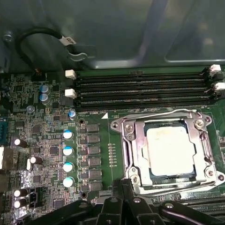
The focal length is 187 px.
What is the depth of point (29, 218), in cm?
15.4
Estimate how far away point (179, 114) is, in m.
0.187
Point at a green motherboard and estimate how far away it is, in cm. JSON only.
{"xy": [50, 136], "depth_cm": 17.7}
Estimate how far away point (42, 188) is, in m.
0.162
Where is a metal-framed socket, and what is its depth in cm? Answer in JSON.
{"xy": [125, 141], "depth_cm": 17.5}
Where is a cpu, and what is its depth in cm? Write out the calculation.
Pixel: (169, 147)
Edges: (168, 126), (173, 175)
Size in pixels = √((173 − 168)² + (175 − 126)²) = 49 px
Real size ≈ 4.4 cm
Distance from the camera = focal length × real size ÷ size in pixels = 187 × 4.4 ÷ 49 = 16.8 cm
